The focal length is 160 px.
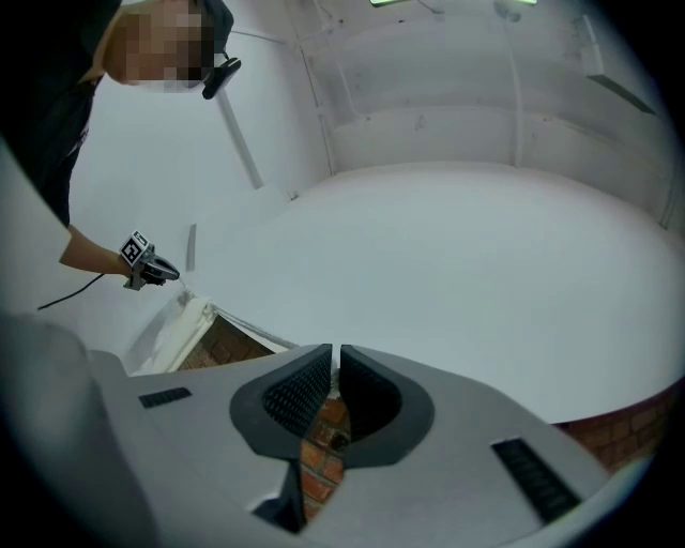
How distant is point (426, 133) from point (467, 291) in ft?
5.072

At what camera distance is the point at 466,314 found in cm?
23.9

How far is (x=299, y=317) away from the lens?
1.110 feet

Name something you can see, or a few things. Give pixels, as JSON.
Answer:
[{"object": "bag", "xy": [177, 326]}]

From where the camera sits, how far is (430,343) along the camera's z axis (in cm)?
22.7

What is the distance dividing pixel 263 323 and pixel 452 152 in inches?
70.42

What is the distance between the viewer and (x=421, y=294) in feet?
0.981

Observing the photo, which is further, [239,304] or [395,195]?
[395,195]

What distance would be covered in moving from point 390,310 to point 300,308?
196 mm

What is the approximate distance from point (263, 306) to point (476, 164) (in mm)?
1722

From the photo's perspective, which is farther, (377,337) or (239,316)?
(239,316)

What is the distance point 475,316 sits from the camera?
0.230 m

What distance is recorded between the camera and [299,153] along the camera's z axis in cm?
119.9

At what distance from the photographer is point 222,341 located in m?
0.519

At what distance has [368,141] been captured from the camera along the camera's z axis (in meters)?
1.327

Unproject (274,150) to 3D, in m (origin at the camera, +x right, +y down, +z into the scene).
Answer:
(-0.479, -0.876, 0.991)

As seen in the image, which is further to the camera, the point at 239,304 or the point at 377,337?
the point at 239,304

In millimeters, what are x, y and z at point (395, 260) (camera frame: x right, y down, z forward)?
(140, -21, 392)
